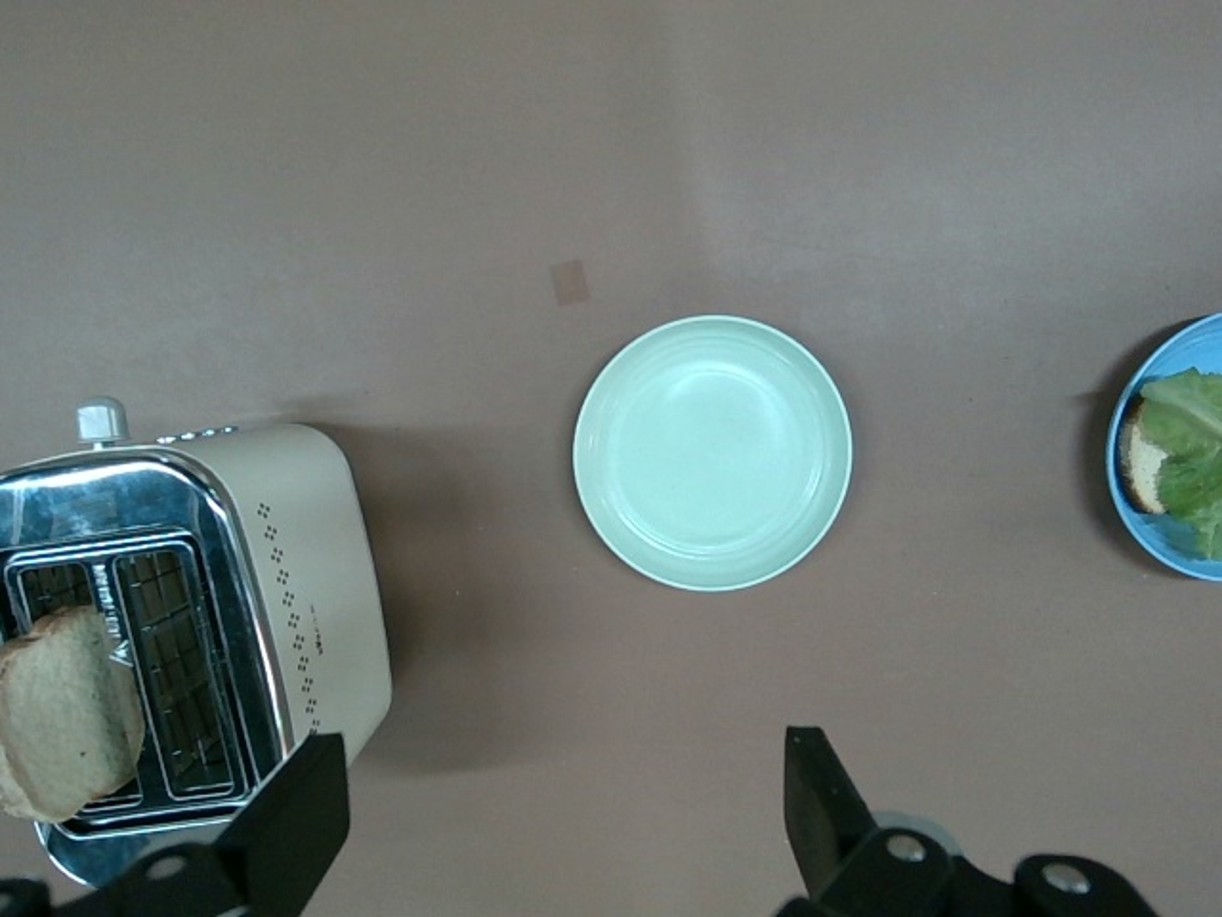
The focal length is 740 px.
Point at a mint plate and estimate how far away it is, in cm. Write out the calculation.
Position in the image: (711, 449)
Edge pixels: (573, 453), (852, 453)
Size in pixels = 852 - 573 = 279 px
Real size: about 20.1 cm
Distance from the camera = focal length * real size / size in pixels = 740 * 20.1 / 279 = 53.3 cm
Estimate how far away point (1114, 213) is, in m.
0.524
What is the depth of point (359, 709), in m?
0.500
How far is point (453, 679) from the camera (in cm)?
58.3
